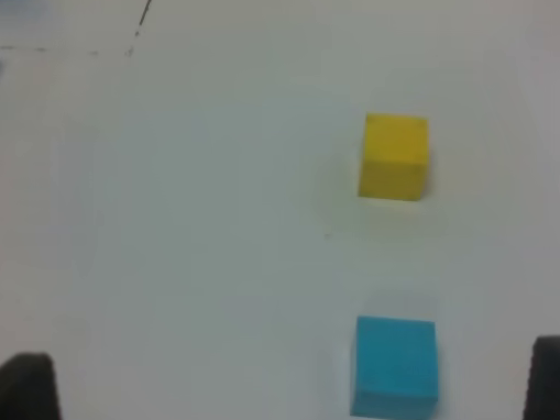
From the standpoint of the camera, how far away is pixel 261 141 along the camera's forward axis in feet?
1.529

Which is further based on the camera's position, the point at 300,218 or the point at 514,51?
the point at 514,51

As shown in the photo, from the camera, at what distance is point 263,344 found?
1.202 feet

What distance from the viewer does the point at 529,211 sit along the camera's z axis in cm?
43.0

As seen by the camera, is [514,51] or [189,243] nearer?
[189,243]

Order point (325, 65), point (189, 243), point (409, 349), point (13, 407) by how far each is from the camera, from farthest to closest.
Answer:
point (325, 65) → point (189, 243) → point (409, 349) → point (13, 407)

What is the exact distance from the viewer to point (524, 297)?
1.280ft

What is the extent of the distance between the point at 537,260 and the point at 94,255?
26.8 cm

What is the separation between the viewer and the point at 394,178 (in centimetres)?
42.0

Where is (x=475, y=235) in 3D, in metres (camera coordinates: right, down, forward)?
(0.121, 0.016, 0.418)

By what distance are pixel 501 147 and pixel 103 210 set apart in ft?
0.895

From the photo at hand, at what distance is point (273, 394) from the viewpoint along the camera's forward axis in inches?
13.73

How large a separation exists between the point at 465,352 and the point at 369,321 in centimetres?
6.5

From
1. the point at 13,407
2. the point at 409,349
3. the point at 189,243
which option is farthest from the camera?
the point at 189,243

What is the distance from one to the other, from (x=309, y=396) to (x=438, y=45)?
1.038 ft

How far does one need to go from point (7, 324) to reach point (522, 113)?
0.373 meters

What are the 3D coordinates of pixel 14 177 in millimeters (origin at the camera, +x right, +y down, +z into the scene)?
(-177, -22, 441)

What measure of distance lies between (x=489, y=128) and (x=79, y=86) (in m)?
0.302

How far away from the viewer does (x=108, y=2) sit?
568mm

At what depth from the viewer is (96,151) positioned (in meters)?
0.457

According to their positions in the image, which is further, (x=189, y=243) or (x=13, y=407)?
(x=189, y=243)

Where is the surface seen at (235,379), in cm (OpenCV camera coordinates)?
(-2.4, 9.1, 35.4)

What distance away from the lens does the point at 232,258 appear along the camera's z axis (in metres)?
0.403
